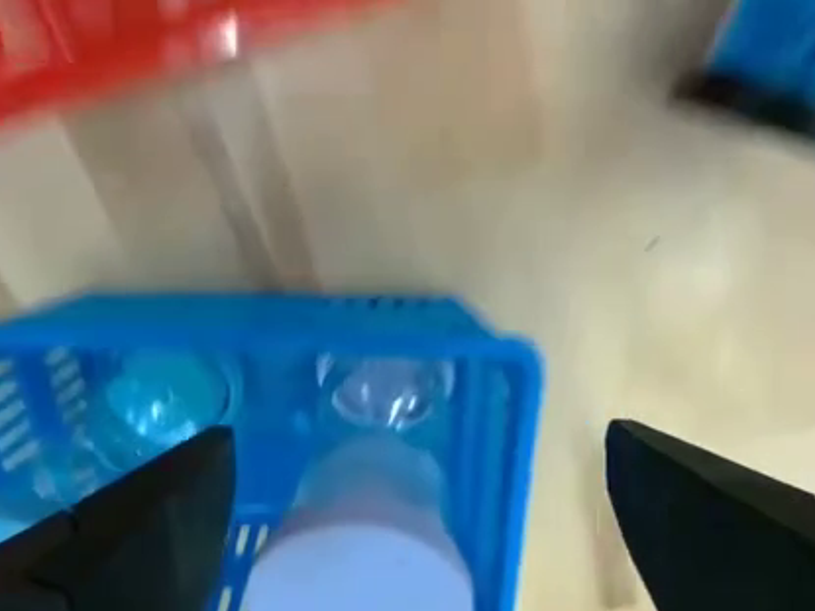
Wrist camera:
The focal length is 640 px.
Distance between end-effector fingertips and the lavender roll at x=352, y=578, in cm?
3.5 cm
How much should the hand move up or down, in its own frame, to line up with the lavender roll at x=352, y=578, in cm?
down: 3.1 cm
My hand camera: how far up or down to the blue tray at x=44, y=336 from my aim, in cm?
up: 0.5 cm
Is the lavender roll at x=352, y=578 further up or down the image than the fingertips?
down
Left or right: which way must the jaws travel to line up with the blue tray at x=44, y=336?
left
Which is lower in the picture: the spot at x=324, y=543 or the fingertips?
the spot at x=324, y=543
